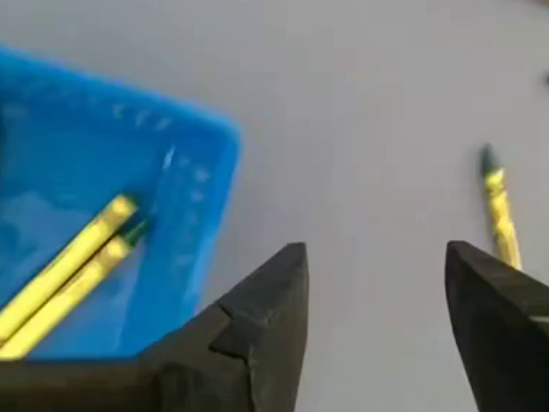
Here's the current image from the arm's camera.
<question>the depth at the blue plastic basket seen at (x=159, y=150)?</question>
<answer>approximately 18.8 centimetres</answer>
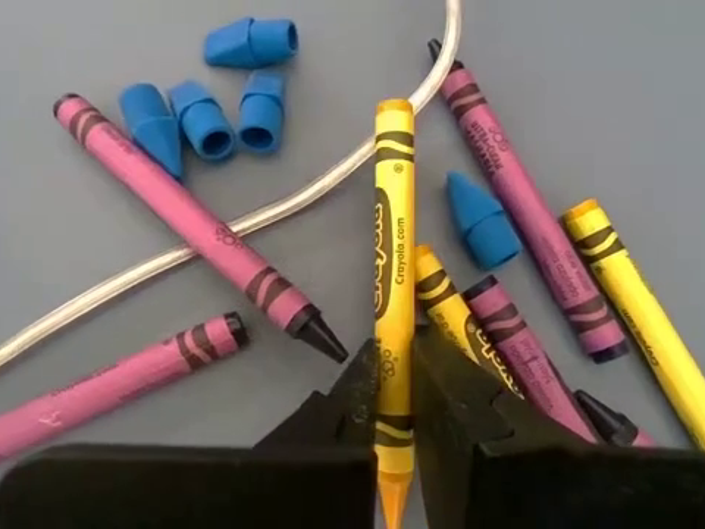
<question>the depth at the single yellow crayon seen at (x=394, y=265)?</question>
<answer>approximately 9.6 centimetres</answer>
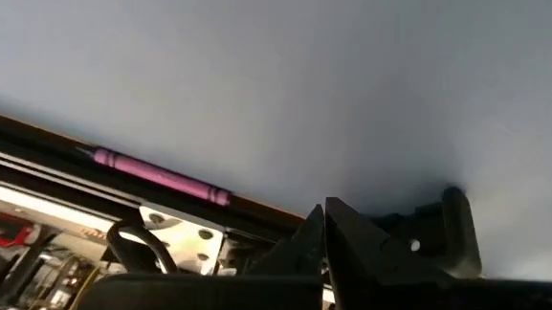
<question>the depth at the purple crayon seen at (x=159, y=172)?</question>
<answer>approximately 17.6 centimetres</answer>
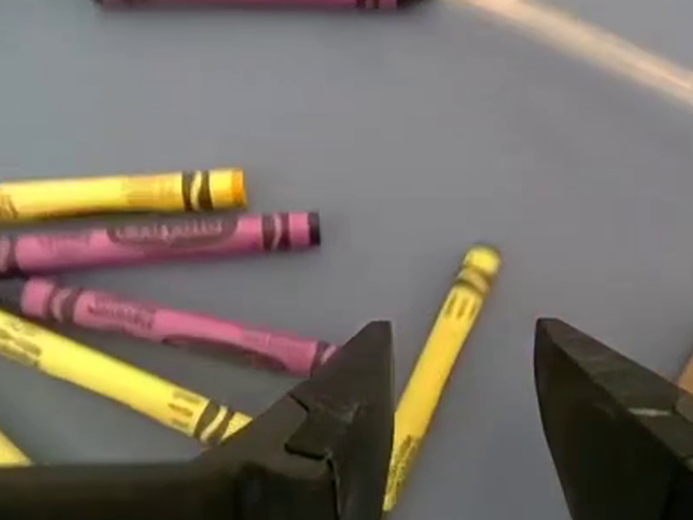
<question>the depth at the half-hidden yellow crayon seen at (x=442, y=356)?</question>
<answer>approximately 13.4 centimetres</answer>
